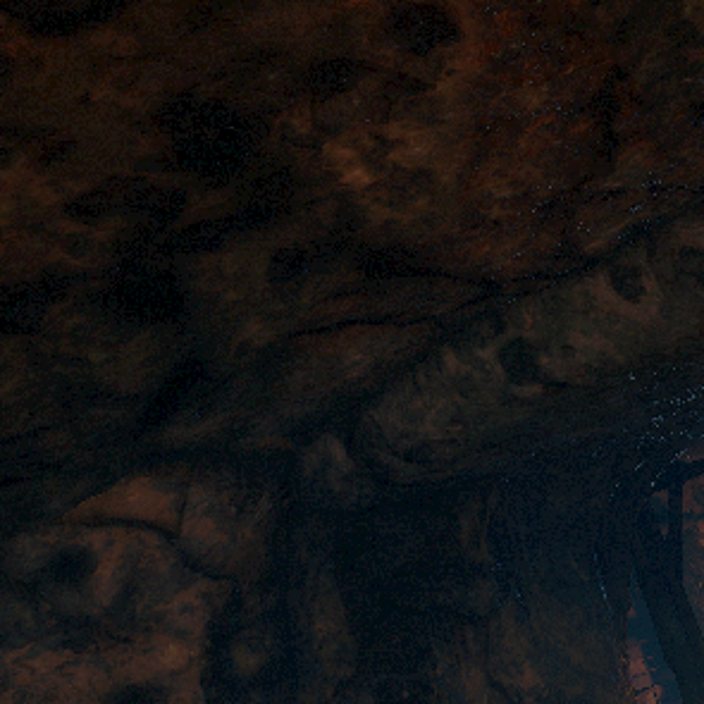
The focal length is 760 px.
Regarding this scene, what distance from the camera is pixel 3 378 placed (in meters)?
4.47

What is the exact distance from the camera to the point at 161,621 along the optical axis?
7513 millimetres

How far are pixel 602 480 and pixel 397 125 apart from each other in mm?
6964

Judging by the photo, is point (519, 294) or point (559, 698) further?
point (559, 698)

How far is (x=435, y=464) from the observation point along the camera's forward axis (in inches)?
293

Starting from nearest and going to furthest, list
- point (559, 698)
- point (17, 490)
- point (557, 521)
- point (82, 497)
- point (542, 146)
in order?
1. point (542, 146)
2. point (17, 490)
3. point (82, 497)
4. point (559, 698)
5. point (557, 521)

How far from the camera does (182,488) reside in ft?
23.7

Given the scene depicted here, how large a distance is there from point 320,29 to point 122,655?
6119mm

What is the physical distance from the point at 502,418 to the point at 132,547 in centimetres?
325

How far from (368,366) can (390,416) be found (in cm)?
83

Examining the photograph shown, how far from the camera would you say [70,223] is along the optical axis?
3717 millimetres

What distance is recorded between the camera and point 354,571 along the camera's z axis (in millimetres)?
7998

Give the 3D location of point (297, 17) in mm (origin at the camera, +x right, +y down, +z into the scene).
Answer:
(-204, -1294, 2869)

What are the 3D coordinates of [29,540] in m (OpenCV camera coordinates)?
(-2.41, 1.38, 6.94)

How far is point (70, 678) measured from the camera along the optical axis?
24.1ft

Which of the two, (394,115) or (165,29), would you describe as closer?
(165,29)

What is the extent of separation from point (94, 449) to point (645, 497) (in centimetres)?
721

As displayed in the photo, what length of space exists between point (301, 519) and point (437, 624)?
5.63 feet

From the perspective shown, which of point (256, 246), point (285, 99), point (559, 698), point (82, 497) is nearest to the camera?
point (285, 99)

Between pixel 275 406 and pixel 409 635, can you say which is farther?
pixel 409 635

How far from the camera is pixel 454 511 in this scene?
8436 millimetres

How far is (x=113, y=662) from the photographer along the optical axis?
295 inches

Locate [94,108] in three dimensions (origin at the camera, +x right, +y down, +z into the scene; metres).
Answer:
(-0.94, -0.94, 3.01)
